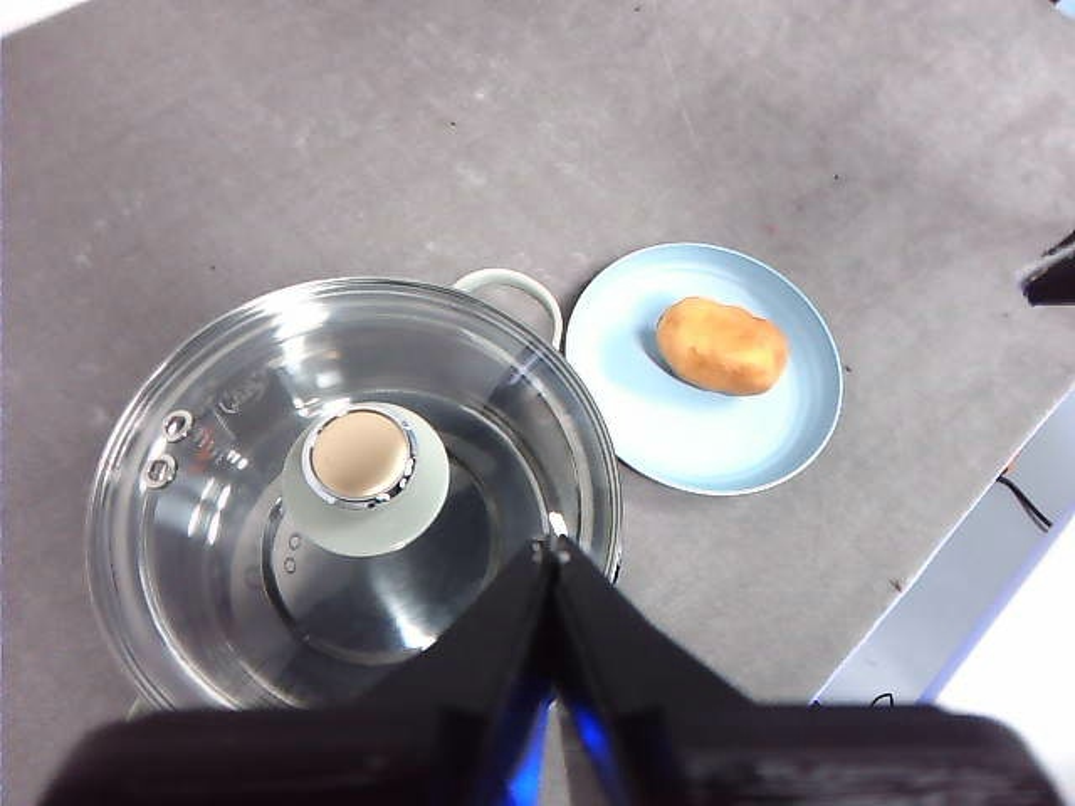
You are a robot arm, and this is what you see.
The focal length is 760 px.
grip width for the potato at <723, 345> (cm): 6.0
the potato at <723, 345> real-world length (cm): 9.0
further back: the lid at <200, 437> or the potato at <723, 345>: potato
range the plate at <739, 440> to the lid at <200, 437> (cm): 34.6
